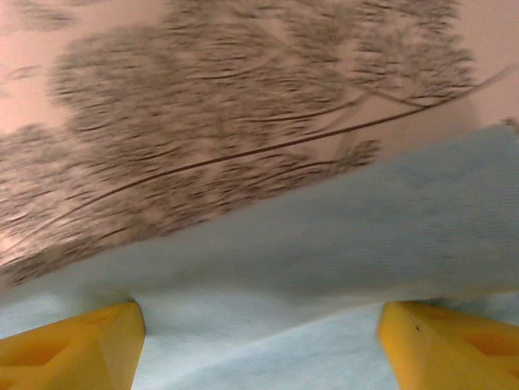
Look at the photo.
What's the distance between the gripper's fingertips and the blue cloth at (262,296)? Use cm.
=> The blue cloth at (262,296) is located 1.1 centimeters from the end effector's fingertips.
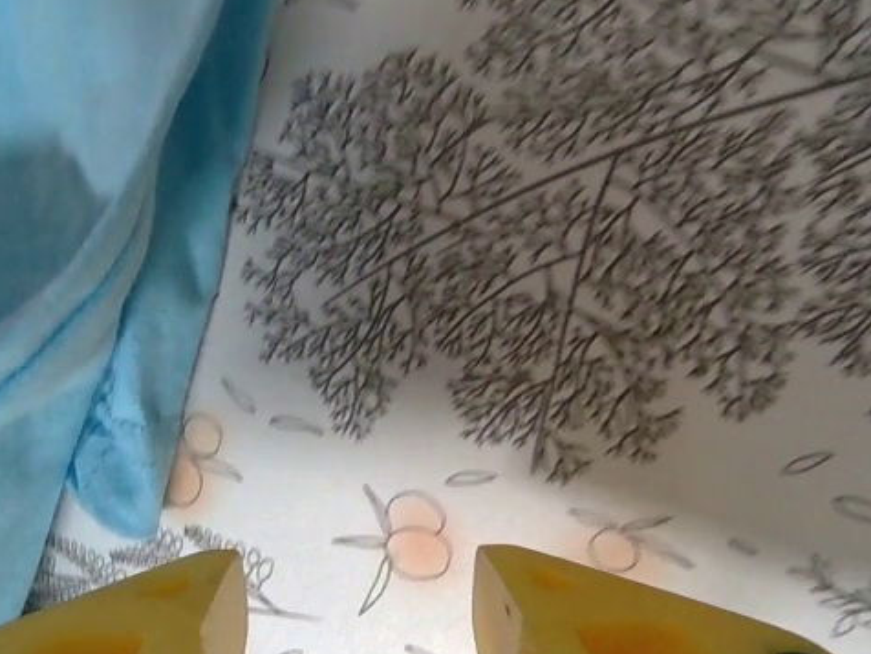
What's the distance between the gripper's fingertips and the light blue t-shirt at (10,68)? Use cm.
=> The light blue t-shirt at (10,68) is located 10.7 centimeters from the end effector's fingertips.
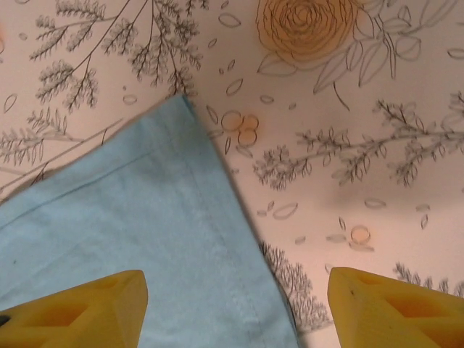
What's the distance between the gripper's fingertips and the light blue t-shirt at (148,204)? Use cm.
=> The light blue t-shirt at (148,204) is located 6.3 centimeters from the end effector's fingertips.
